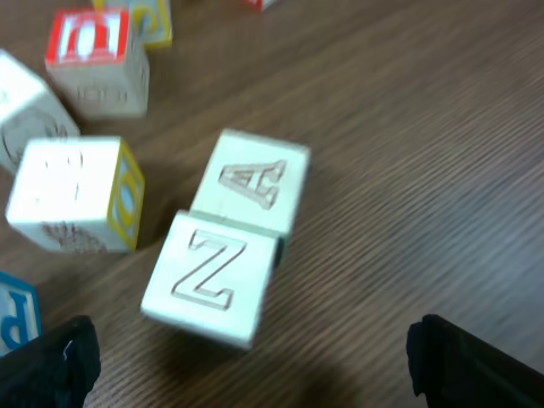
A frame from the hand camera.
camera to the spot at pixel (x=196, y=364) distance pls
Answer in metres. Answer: 0.12 m
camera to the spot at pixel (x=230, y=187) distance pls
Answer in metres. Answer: 0.11 m
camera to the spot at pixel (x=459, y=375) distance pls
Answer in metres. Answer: 0.08 m
